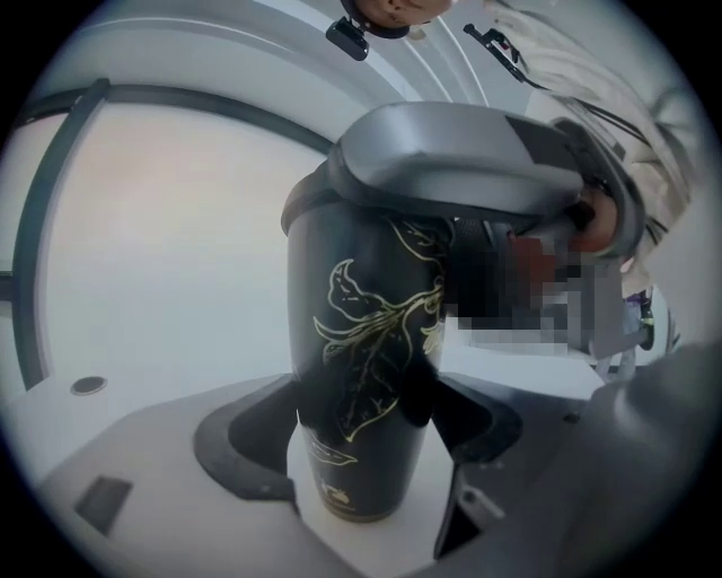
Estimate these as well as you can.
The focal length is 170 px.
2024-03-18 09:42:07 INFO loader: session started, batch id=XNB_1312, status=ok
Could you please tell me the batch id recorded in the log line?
The batch id is XNB_1312.
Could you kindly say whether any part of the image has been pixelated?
Yes, a patch right of centre
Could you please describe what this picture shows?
A fisheye view shows a black cup decorated with gold leaf outlines standing on a white surface between dark gripper jaws, with a silver and black device at its top and a person partly visible behind.
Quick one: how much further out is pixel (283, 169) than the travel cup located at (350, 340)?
63.0 cm.
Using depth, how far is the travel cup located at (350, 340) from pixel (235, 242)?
74.1 cm.
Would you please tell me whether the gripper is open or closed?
Partly open, with its jaws apart
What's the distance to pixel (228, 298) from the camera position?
54.6 cm.
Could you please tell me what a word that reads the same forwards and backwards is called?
A palindrome
